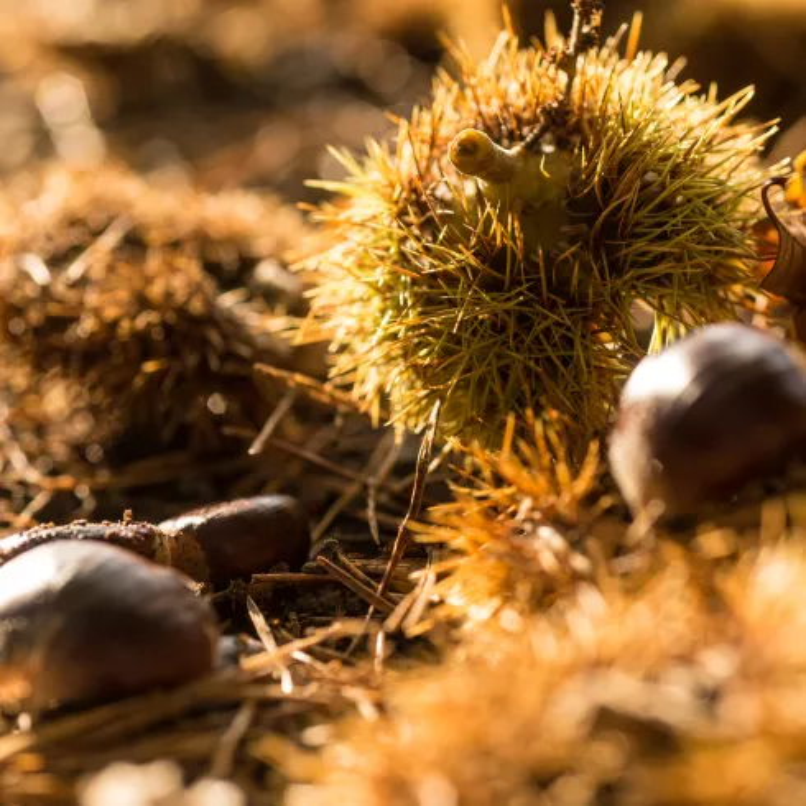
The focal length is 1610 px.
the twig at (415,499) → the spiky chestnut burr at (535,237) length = 44 millimeters
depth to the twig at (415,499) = 243 millimeters
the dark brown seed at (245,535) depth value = 243 millimeters
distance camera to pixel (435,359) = 246 millimeters
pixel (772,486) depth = 201 millimeters
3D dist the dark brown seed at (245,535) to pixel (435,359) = 39 millimeters
